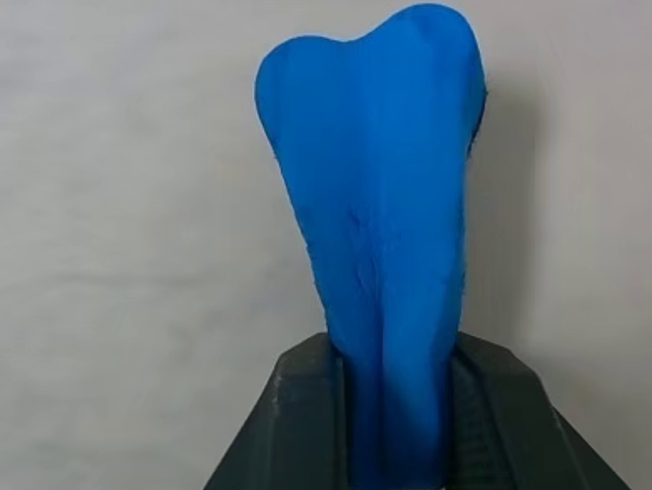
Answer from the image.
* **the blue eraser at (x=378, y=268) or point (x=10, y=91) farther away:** point (x=10, y=91)
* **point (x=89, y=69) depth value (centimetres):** 12.5
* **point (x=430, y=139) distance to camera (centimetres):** 9.8
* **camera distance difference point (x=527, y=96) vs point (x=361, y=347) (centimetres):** 3.5
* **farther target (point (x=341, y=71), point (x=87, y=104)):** point (x=87, y=104)
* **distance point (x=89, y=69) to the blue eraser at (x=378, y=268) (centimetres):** 7.2
